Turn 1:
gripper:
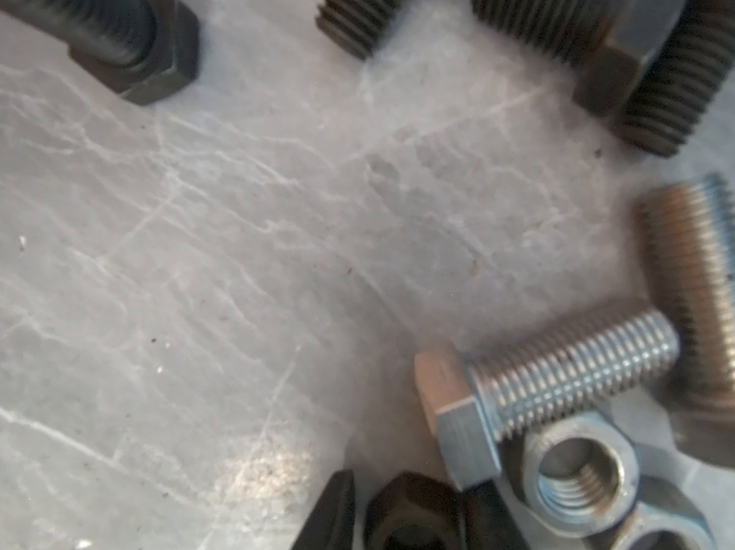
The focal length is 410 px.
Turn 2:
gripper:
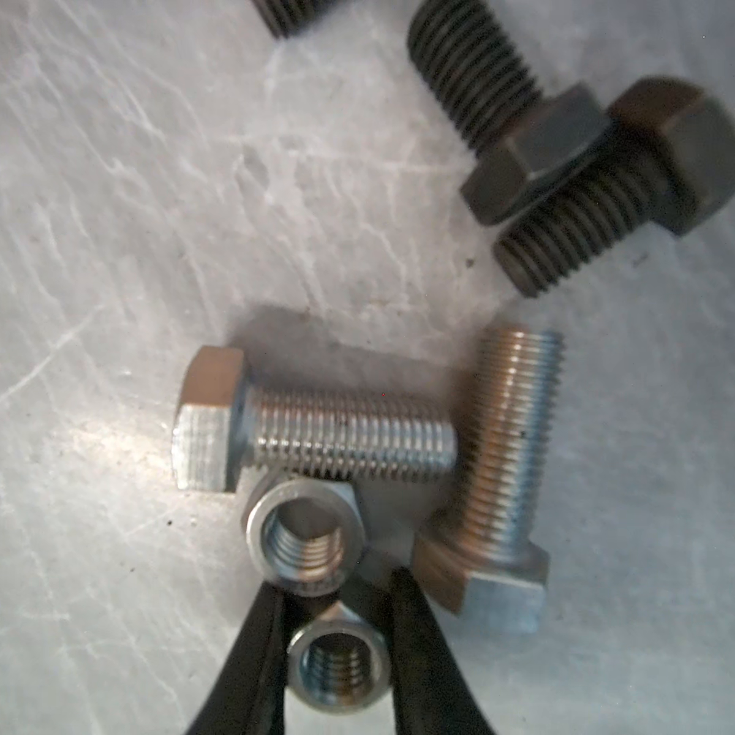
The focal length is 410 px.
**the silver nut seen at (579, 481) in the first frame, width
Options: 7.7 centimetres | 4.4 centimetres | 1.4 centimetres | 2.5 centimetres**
2.5 centimetres

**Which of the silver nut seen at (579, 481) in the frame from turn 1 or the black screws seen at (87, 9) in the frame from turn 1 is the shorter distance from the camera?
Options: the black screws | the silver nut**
the black screws

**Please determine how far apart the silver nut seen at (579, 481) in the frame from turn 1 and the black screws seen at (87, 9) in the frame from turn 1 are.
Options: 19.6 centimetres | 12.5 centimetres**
12.5 centimetres

